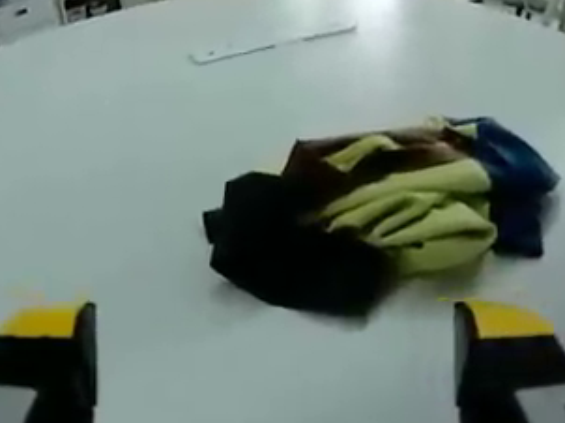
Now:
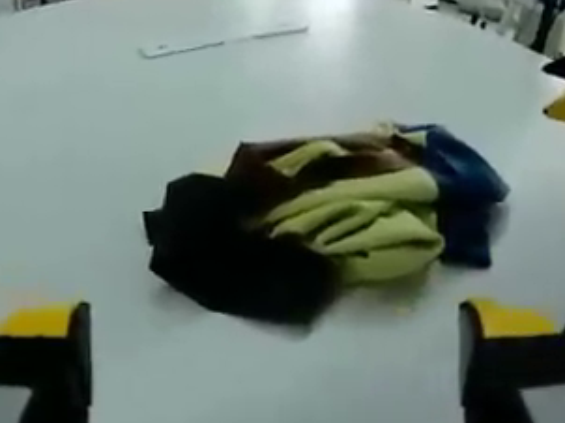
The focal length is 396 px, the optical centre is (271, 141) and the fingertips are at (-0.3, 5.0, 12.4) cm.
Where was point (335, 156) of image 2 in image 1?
[388, 150]
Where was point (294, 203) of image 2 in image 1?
[350, 197]
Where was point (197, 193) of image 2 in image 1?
[255, 192]
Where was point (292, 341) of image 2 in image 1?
[348, 333]
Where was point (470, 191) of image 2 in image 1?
[521, 182]
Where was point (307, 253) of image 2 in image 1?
[363, 246]
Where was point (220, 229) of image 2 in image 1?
[277, 225]
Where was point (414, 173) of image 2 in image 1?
[466, 164]
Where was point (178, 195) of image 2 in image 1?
[236, 194]
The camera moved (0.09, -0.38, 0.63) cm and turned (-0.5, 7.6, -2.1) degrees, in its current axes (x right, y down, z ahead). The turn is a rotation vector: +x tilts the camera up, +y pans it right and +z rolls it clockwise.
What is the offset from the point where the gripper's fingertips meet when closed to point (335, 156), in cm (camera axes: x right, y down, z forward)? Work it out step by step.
In image 1: (388, 150)
Lens distortion: small
With the camera's turn undone = (388, 150) rotated by (0.5, -7.6, 2.1) degrees = (332, 150)
Parallax in y = 150 - 156 = -6 px, too small to triangulate
Depth: about 24.7 cm
Right of the camera = (x - centre x) * depth / focal length = (335 - 271) * 24.7 / 396 = 4.0 cm
Down from the camera = (y - centre y) * depth / focal length = (156 - 141) * 24.7 / 396 = 0.9 cm
From the fingertips = (right, down, depth) - fingertips = (4.0, 0.9, 24.7) - (-0.3, 5.0, 12.4) = (4.3, -4.1, 12.3) cm
Between the fingers? no
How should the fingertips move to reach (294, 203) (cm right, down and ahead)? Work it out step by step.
In image 1: (350, 197)
Lens distortion: small
With the camera's turn undone = (350, 197) rotated by (0.5, -7.6, 2.1) degrees = (294, 194)
Parallax in y = 194 - 203 = -9 px, too small to triangulate
Depth: about 23.4 cm
Right of the camera = (x - centre x) * depth / focal length = (294 - 271) * 23.4 / 396 = 1.4 cm
Down from the camera = (y - centre y) * depth / focal length = (203 - 141) * 23.4 / 396 = 3.7 cm
From the fingertips = (right, down, depth) - fingertips = (1.4, 3.7, 23.4) - (-0.3, 5.0, 12.4) = (1.7, -1.3, 11.0) cm
Between the fingers? no
